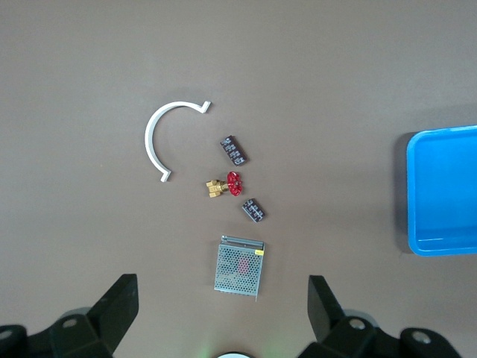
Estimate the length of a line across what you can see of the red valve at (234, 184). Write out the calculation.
True span ≈ 5.0 cm
Opposite edges: (230, 171), (238, 194)
Span in pixels = sqrt((238 - 230)^2 + (194 - 171)^2) = 24 px
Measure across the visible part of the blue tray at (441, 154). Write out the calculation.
True span ≈ 26.1 cm
Opposite edges: (441, 129), (441, 255)
Span in pixels = 255 - 129 = 126 px
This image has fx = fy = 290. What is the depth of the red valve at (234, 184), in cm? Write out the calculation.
Depth = focal length * true span / span in pixels = 290 * 5.0 / 24 = 60.4 cm
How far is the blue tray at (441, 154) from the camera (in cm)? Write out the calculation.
Depth = focal length * true span / span in pixels = 290 * 26.1 / 126 = 60.1 cm
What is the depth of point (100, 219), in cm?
68.2
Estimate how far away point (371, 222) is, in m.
0.633
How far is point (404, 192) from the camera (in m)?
0.617
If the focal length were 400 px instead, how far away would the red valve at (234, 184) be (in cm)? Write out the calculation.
Depth = focal length * true span / span in pixels = 400 * 5.0 / 24 = 83.3 cm
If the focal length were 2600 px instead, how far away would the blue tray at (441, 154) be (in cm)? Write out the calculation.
Depth = focal length * true span / span in pixels = 2600 * 26.1 / 126 = 538.6 cm
